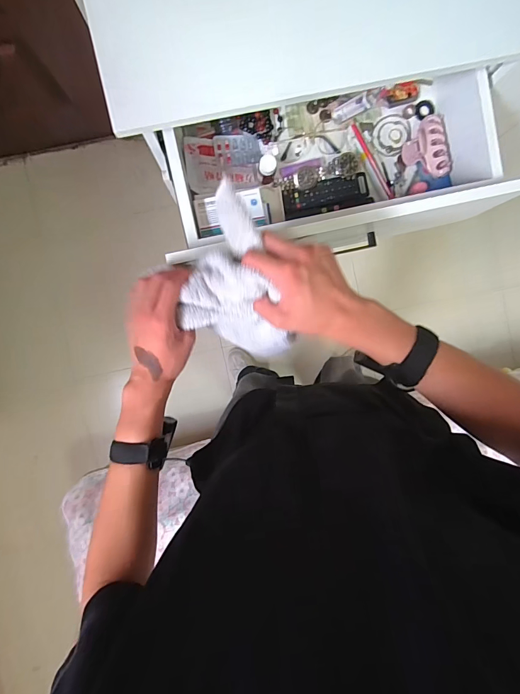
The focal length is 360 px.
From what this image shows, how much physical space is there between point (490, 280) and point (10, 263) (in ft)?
6.570

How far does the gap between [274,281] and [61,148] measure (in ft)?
5.181

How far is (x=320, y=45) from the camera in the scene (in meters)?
1.085

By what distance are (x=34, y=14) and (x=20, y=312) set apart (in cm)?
101.4

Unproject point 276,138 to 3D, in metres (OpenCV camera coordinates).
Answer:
(0.030, -0.376, 0.651)

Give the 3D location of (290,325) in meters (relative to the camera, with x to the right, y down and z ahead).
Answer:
(0.032, -0.023, 0.381)

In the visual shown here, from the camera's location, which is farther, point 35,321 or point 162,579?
point 35,321

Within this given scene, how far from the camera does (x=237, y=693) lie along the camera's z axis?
0.257 metres

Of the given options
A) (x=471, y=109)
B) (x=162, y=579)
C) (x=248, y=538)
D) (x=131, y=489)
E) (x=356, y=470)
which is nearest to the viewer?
(x=162, y=579)

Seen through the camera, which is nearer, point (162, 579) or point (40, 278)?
point (162, 579)

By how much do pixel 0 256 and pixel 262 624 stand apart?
1.683 meters

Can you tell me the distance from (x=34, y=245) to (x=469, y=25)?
1656 millimetres

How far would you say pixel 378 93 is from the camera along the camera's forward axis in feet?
2.116

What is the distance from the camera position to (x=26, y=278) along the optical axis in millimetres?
1524

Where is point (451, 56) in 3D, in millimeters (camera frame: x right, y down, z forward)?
(557, -842, 1045)

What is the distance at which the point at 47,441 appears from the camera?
1545 millimetres

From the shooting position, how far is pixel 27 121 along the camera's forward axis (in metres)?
1.278

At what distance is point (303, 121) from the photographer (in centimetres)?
65.0

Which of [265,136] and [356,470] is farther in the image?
[265,136]

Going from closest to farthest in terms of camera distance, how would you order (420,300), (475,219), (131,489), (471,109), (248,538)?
(248,538)
(131,489)
(471,109)
(475,219)
(420,300)

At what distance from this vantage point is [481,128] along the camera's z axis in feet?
1.860

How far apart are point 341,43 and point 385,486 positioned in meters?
1.278

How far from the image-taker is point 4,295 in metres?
1.495
